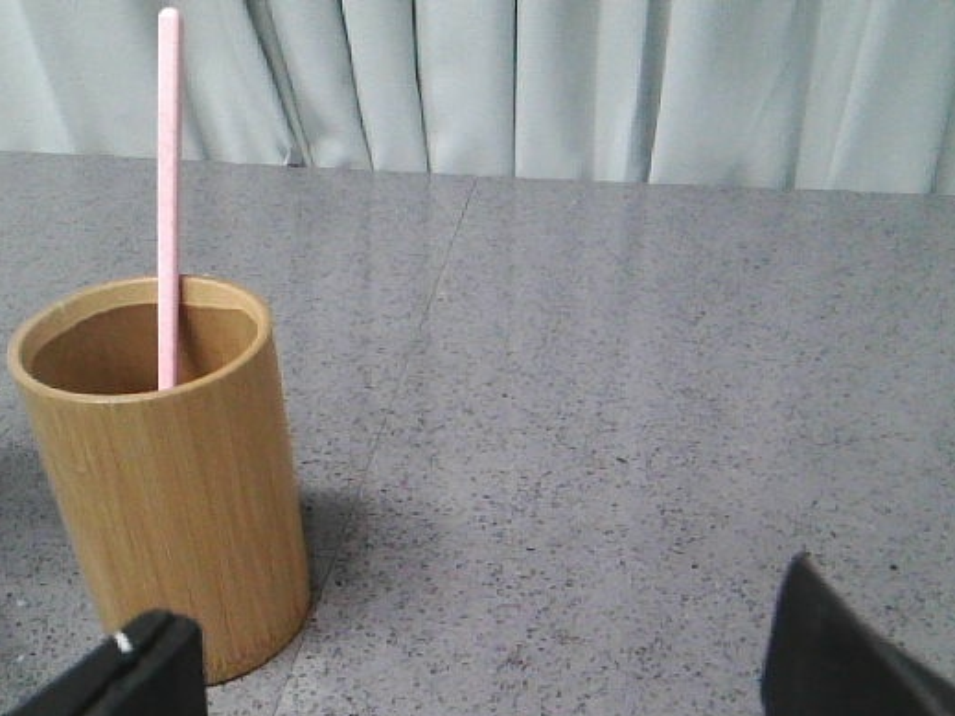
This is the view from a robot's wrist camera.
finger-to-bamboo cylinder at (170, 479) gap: 0.192 m
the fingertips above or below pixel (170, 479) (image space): below
